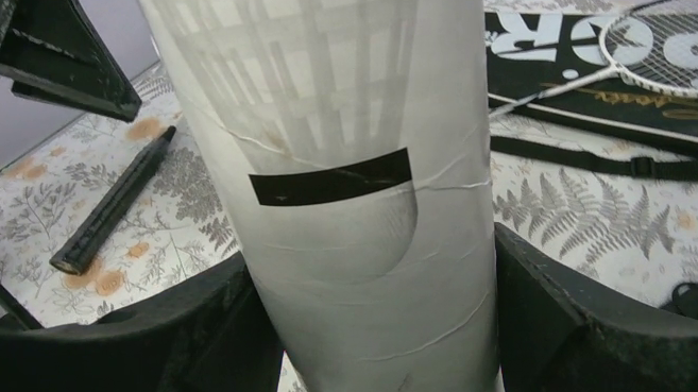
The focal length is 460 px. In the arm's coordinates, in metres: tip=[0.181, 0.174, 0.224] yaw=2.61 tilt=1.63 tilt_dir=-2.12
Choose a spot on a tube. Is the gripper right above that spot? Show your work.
Tube: pixel (315, 11)
Spot straight below the gripper: below the image
Offset right in the image ≈ 0.008 m
Offset up in the image ≈ -0.033 m, after correcting for the viewing angle (in raw pixels, the point is above the landing spot)
Image right, in the arm's axes = (cos(yaw), sin(yaw)) = (cos(2.61), sin(2.61)) = (-0.862, 0.507)
Image up, in the arm's axes = (-sin(yaw), cos(yaw)) = (-0.507, -0.862)
Move = offset right * image right + offset up * image up = 0.008 * (-0.862, 0.507) + (-0.033) * (-0.507, -0.862) = (0.010, 0.033) m
Goal = tip + move = (0.181, 0.174) + (0.010, 0.033) = (0.191, 0.207) m
Length of the move = sqrt(0.010^2 + 0.033^2) = 0.034 m
Lined up (within 0.02 m)? 0.034 >= 0.02, so no
